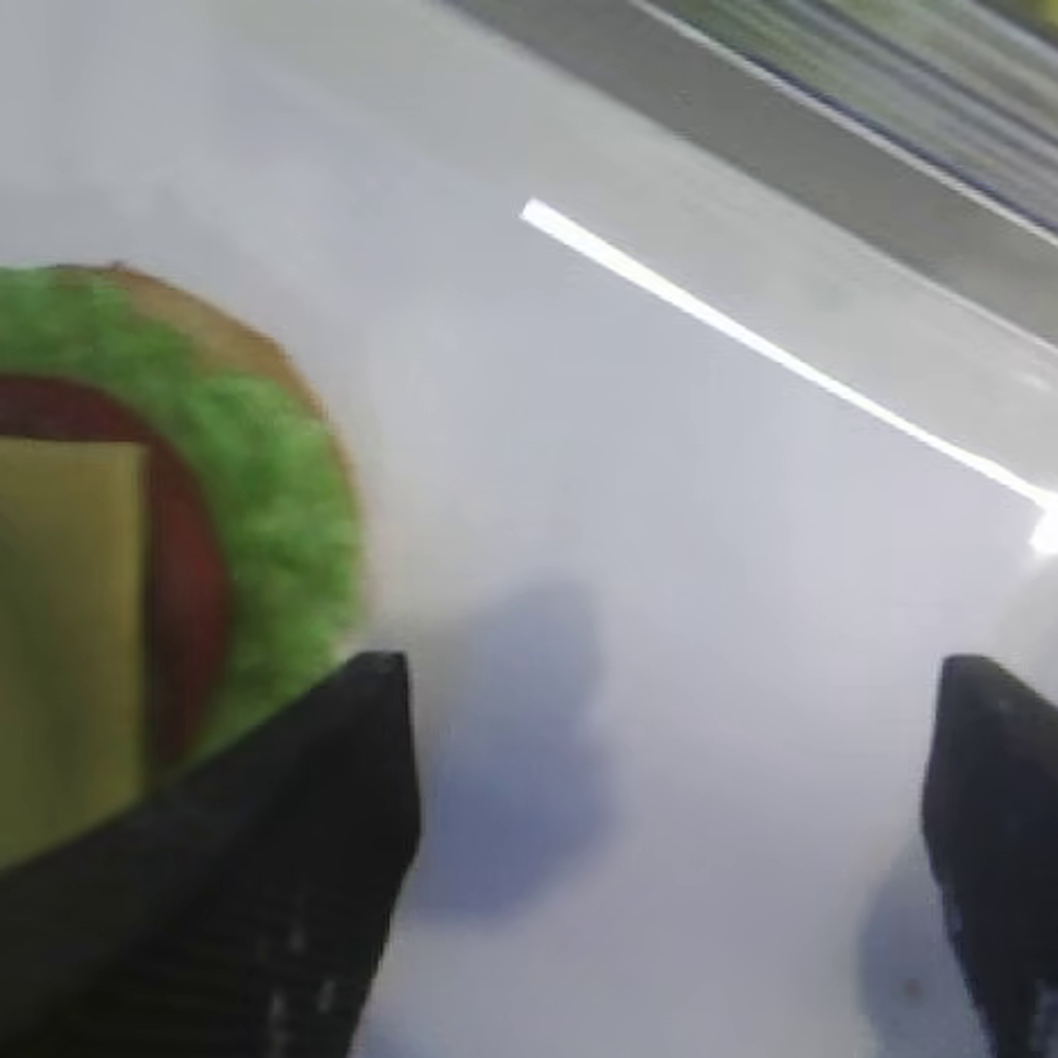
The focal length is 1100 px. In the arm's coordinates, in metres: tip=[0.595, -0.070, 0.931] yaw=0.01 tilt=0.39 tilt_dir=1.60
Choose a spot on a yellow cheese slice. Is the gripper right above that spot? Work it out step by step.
Yellow cheese slice: pixel (46, 515)
Spot straight below the gripper: (676, 643)
Error right in the picture: about -0.096 m
Error up in the picture: about 0.024 m
Picture right, in the arm's axes = (cos(yaw), sin(yaw)) = (cos(0.01), sin(0.01)) = (1.000, 0.010)
Picture up, in the arm's axes = (-sin(yaw), cos(yaw)) = (-0.010, 1.000)
Move = error right * picture right + error up * picture up = -0.096 * (1.000, 0.010) + 0.024 * (-0.010, 1.000) = (-0.096, 0.023) m
New position = tip + move = (0.595, -0.070) + (-0.096, 0.023) = (0.499, -0.047) m
Length of the move = sqrt((-0.096)^2 + 0.023^2) = 0.099 m
Lined up (within 0.02 m)? 0.099 >= 0.02, so no
